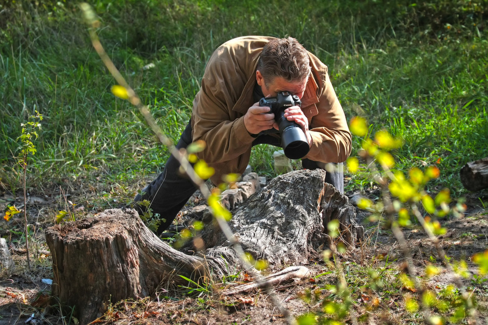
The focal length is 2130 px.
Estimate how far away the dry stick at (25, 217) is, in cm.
682.4
